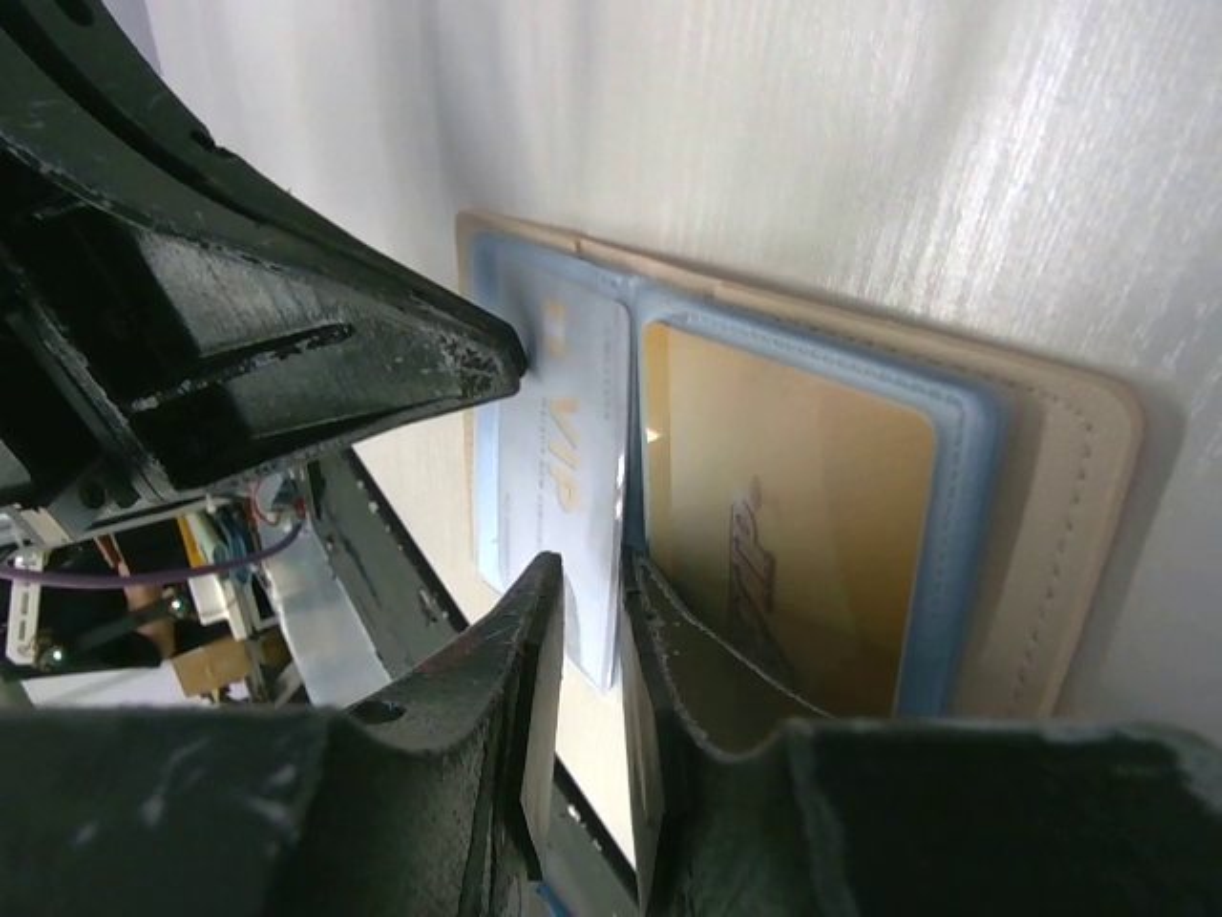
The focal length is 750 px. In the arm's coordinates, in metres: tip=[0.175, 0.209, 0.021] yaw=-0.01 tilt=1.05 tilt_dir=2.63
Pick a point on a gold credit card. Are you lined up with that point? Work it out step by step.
Gold credit card: at (787, 476)
Spot straight below the gripper: (643, 548)
Offset right in the picture: about 0.041 m
Offset up in the picture: about 0.034 m
Picture right, in the arm's axes = (cos(yaw), sin(yaw)) = (cos(-0.01), sin(-0.01)) = (1.000, -0.010)
Picture up, in the arm's axes = (-sin(yaw), cos(yaw)) = (0.010, 1.000)
Move = offset right * picture right + offset up * picture up = 0.041 * (1.000, -0.010) + 0.034 * (0.010, 1.000) = (0.041, 0.034) m
Goal = tip + move = (0.175, 0.209) + (0.041, 0.034) = (0.216, 0.243) m
Length of the move = sqrt(0.041^2 + 0.034^2) = 0.053 m
Lined up (within 0.02 m)? 0.053 >= 0.02, so no
